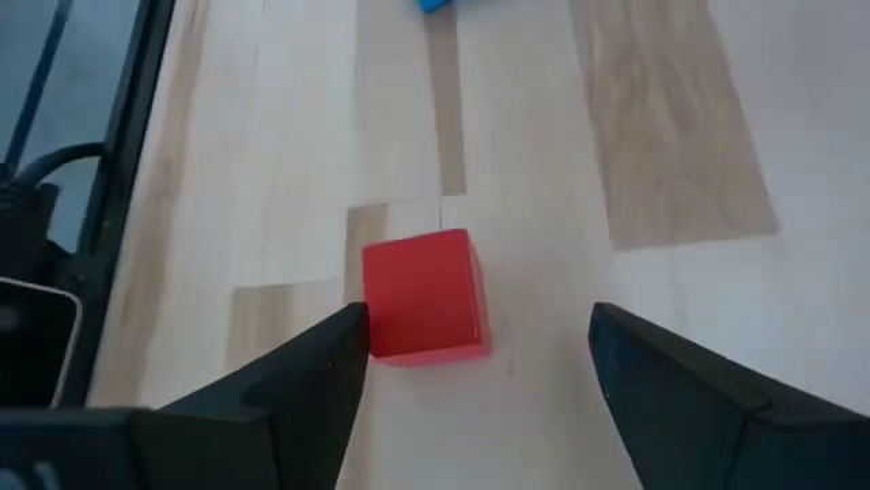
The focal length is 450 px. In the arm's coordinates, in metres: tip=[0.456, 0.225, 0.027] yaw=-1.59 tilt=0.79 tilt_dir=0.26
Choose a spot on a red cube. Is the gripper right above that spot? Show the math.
Red cube: at (424, 296)
Where the gripper would land: (484, 322)
Offset right in the image ~ -0.013 m
Offset up in the image ~ 0.007 m
Image right, in the arm's axes = (cos(yaw), sin(yaw)) = (cos(-1.59), sin(-1.59)) = (-0.019, -1.000)
Image up, in the arm's axes = (-sin(yaw), cos(yaw)) = (1.000, -0.019)
Move = offset right * image right + offset up * image up = -0.013 * (-0.019, -1.000) + 0.007 * (1.000, -0.019) = (0.007, 0.013) m
New position = tip + move = (0.456, 0.225) + (0.007, 0.013) = (0.463, 0.238) m
Length of the move = sqrt(0.007**2 + 0.013**2) = 0.015 m
Lined up (within 0.02 m)? 0.015 < 0.02, so yes
